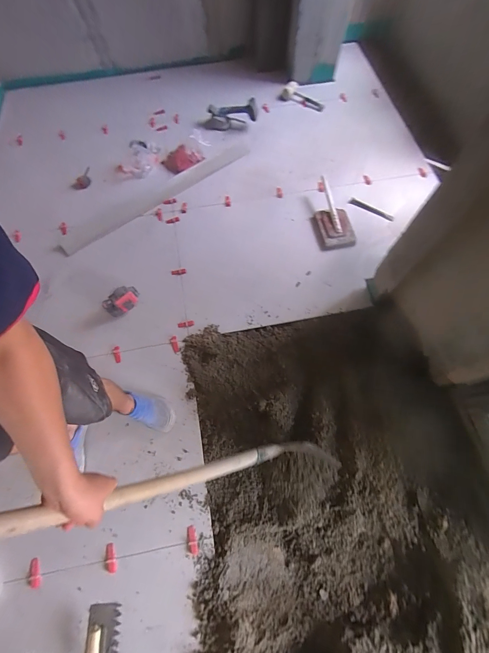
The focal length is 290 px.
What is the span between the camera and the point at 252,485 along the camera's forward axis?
105.9 centimetres

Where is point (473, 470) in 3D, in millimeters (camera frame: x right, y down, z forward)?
(862, 544, 1102)

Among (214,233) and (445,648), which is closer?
(445,648)

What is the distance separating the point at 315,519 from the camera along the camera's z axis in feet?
3.357

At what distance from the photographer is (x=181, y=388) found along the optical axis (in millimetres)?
1231

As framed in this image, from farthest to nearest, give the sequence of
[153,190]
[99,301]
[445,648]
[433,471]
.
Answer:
[153,190] > [99,301] > [433,471] > [445,648]

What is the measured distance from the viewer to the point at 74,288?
4.646 ft

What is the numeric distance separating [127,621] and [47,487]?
898mm

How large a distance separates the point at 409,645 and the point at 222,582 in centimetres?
59.8

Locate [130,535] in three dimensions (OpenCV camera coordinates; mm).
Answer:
(-408, 748, 1046)

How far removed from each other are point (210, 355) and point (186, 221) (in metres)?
0.731

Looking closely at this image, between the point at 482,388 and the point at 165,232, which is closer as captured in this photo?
the point at 482,388

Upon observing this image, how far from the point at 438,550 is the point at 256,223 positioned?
154.8 cm

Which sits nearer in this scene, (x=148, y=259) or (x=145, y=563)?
(x=145, y=563)

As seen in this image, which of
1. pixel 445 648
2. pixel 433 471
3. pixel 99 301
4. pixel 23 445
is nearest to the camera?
pixel 23 445

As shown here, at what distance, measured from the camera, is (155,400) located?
3.761ft

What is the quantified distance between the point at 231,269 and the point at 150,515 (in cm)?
109.2

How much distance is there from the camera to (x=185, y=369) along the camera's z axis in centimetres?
126.1

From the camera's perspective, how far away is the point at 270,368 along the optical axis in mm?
1224

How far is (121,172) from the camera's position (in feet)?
5.428

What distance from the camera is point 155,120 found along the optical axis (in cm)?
177.6

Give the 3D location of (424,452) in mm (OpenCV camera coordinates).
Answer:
(723, 505, 1172)

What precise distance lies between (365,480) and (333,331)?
0.574 m
